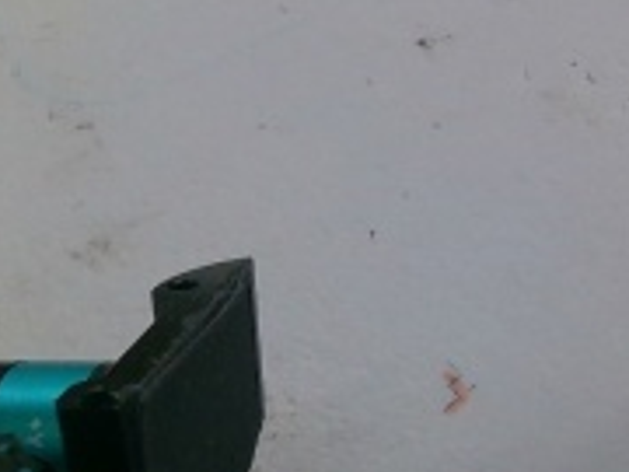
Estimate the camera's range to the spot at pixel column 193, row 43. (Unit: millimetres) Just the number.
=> 282
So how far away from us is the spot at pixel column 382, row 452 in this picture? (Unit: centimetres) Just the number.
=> 17
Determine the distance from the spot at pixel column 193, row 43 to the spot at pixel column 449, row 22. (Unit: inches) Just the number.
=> 4
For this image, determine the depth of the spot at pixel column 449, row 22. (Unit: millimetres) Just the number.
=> 272
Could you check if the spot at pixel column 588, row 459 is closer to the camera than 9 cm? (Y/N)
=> N.
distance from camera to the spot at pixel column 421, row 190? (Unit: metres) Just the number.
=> 0.22
